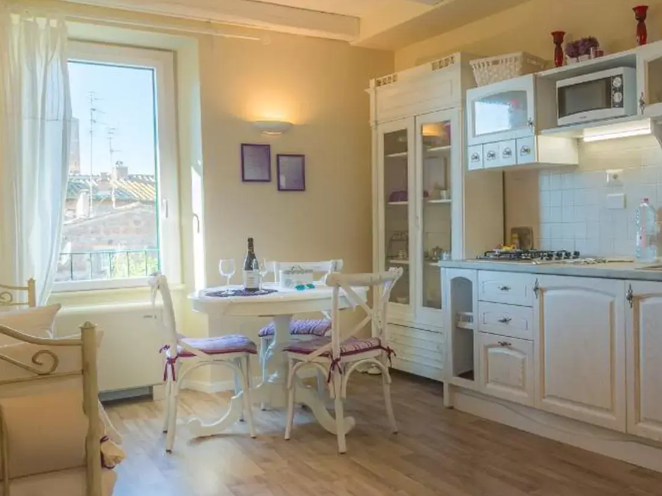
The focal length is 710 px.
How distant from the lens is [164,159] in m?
5.49

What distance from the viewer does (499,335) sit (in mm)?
3851

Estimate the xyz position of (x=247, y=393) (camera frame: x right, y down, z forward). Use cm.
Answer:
(-41, 79, 410)

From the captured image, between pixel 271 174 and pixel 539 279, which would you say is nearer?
pixel 539 279

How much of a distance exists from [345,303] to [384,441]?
2.42 ft

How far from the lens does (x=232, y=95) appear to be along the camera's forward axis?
5305 mm

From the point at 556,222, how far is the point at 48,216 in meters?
3.12

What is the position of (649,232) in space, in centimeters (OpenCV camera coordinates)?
(168, -8, 351)

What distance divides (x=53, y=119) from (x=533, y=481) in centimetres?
359

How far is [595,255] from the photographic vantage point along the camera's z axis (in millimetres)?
3903

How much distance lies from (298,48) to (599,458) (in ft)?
12.2

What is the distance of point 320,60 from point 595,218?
2.64 meters

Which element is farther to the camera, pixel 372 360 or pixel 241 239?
pixel 241 239

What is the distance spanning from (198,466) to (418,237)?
2101 mm

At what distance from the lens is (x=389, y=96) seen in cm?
518

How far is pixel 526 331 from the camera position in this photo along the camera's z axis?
12.0 feet

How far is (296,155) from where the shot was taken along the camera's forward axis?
553 centimetres

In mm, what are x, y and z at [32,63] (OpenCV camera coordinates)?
(-1740, -1131, 4749)

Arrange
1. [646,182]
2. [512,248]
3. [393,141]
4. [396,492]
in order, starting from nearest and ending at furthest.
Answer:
[396,492] → [646,182] → [512,248] → [393,141]

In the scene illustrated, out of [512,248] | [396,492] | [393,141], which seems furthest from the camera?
[393,141]

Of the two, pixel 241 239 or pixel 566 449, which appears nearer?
pixel 566 449

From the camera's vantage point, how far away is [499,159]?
163 inches

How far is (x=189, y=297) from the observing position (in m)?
4.82
